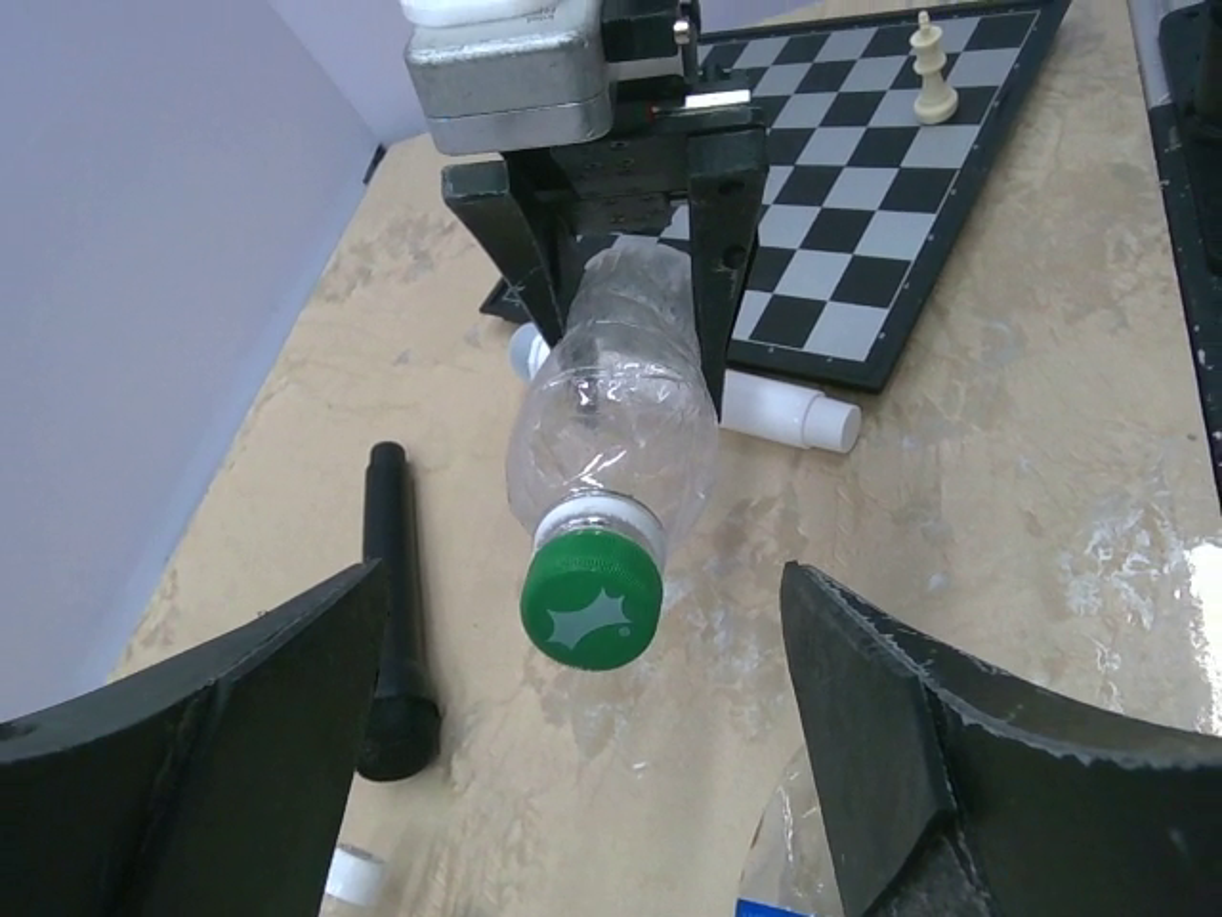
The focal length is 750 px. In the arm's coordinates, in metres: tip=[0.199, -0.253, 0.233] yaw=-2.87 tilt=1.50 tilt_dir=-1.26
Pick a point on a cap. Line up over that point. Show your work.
Cap: at (594, 598)
Where the gripper would land: (603, 605)
Gap right in the picture: about -0.002 m
Gap up in the picture: about 0.001 m
Picture right, in the arm's axes = (cos(yaw), sin(yaw)) = (cos(-2.87), sin(-2.87)) = (-0.963, -0.268)
Picture up, in the arm's axes = (-sin(yaw), cos(yaw)) = (0.268, -0.963)
Move = gap right * picture right + gap up * picture up = -0.002 * (-0.963, -0.268) + 0.001 * (0.268, -0.963) = (0.002, 0.000) m
New position = tip + move = (0.199, -0.253) + (0.002, 0.000) = (0.201, -0.253) m
Length of the move = sqrt(0.002^2 + 0.000^2) = 0.002 m
Lined up before the move (within 0.02 m)? 0.002 < 0.02, so yes
